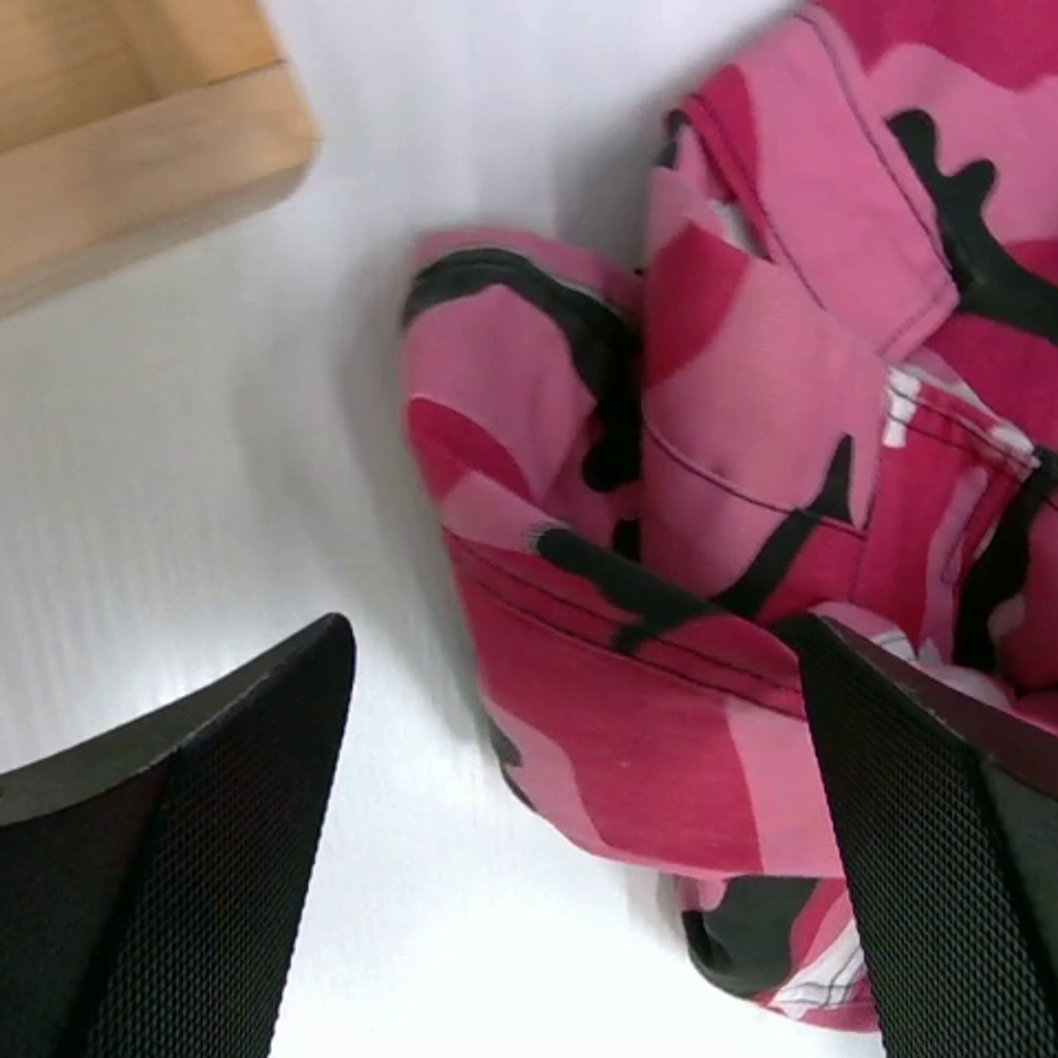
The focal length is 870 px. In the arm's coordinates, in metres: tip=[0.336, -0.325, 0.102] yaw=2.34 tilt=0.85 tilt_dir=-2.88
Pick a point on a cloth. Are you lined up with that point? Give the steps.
Cloth: at (935, 384)
Going straight down, the gripper lands at: (524, 615)
Gap right in the picture ≈ 0.127 m
Gap up in the picture ≈ 0.044 m
Picture right, in the arm's axes = (cos(yaw), sin(yaw)) = (cos(2.34), sin(2.34)) = (-0.696, 0.718)
Picture up, in the arm's axes = (-sin(yaw), cos(yaw)) = (-0.718, -0.696)
Move = gap right × picture right + gap up × picture up = 0.127 × (-0.696, 0.718) + 0.044 × (-0.718, -0.696) = (-0.120, 0.061) m
New position = tip + move = (0.336, -0.325) + (-0.120, 0.061) = (0.216, -0.264) m
Length of the move = √((-0.120)² + 0.061²) = 0.135 m
Lined up (within 0.02 m)? 0.135 ≥ 0.02, so no
